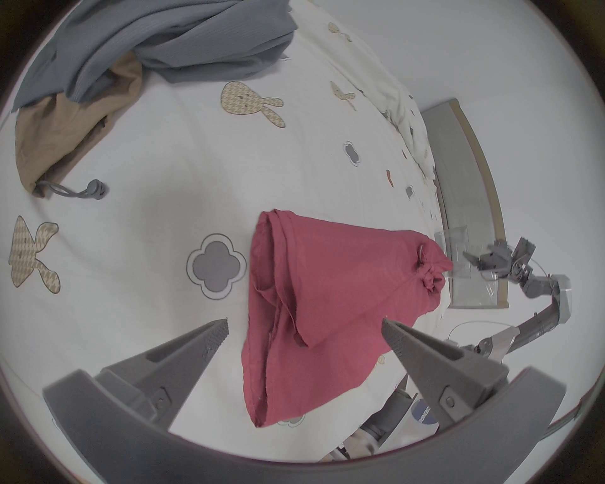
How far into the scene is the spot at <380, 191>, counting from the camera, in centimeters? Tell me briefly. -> From the viewpoint of this photo, the spot at <380, 191> is 29.7cm away.
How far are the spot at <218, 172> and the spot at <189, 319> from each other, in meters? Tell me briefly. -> The spot at <189, 319> lies at a distance from the spot at <218, 172> of about 0.117m.
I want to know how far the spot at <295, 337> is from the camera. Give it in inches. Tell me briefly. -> The spot at <295, 337> is at a depth of 4.9in.
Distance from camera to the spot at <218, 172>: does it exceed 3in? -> yes
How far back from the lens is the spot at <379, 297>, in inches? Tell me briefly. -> Relative to the camera, the spot at <379, 297> sits at a depth of 8.1in.
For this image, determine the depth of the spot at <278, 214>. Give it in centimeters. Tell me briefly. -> The spot at <278, 214> appears at a camera distance of 13.4cm.
